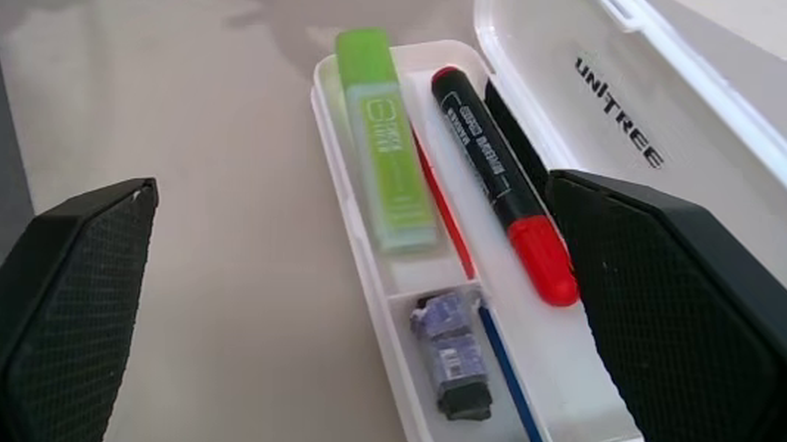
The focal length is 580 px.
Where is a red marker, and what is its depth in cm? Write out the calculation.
Position in the image: (501, 186)
Edge pixels: (488, 197), (524, 177)
Apparent size = √((524 - 488)² + (197 - 177)²) = 41 px
Physical size ≈ 1.7 cm
Depth = focal length · physical size / apparent size = 580 · 1.7 / 41 = 24.0 cm
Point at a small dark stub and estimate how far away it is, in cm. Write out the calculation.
Position in the image: (451, 335)
Edge pixels: (433, 295), (469, 418)
Apparent size = √((469 - 433)² + (418 - 295)²) = 128 px
Physical size ≈ 4.2 cm
Depth = focal length · physical size / apparent size = 580 · 4.2 / 128 = 19.0 cm
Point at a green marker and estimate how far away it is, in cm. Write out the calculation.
Position in the image: (382, 140)
Edge pixels: (356, 148), (410, 134)
Apparent size = √((410 - 356)² + (148 - 134)²) = 56 px
Physical size ≈ 2.5 cm
Depth = focal length · physical size / apparent size = 580 · 2.5 / 56 = 25.9 cm
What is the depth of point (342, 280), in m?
0.235
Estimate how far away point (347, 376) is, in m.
0.207
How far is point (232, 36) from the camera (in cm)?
34.5
